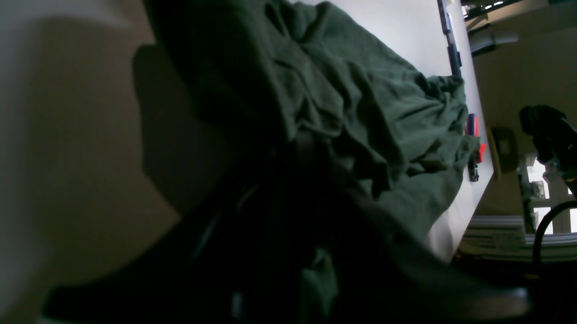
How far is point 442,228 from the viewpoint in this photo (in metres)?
0.351

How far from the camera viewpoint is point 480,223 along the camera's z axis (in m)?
0.717

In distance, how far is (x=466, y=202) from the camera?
490mm

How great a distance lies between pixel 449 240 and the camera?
376 millimetres

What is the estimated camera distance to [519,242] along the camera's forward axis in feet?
2.156

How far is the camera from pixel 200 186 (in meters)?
0.114

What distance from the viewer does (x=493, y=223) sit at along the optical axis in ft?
2.282

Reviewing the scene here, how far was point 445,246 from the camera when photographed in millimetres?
357
